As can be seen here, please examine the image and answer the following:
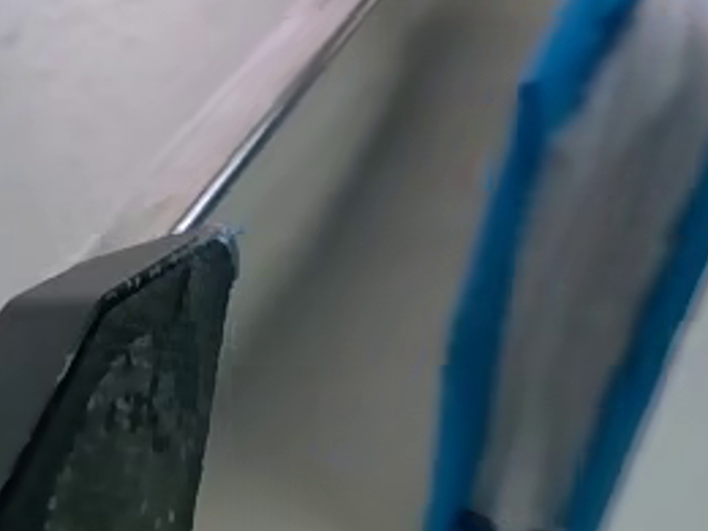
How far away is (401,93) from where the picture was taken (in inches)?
9.51

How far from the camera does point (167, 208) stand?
0.17m

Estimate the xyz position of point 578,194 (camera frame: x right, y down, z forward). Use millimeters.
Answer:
(25, -8, 117)

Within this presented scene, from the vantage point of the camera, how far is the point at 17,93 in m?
0.24

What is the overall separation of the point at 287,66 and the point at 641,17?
9.8cm

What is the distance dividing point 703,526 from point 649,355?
0.05 meters

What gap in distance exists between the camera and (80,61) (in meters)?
0.25

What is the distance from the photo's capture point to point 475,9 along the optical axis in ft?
0.89

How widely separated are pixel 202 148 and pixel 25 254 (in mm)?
42

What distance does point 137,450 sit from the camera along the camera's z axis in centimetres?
8.3

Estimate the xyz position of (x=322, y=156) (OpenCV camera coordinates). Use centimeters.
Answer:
(-0.6, -2.3, 22.6)

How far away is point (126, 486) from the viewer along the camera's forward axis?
8.0 cm

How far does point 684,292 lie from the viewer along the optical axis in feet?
0.38

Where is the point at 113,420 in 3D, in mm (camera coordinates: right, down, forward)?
(-16, 10, 78)

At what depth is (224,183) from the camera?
0.18 m
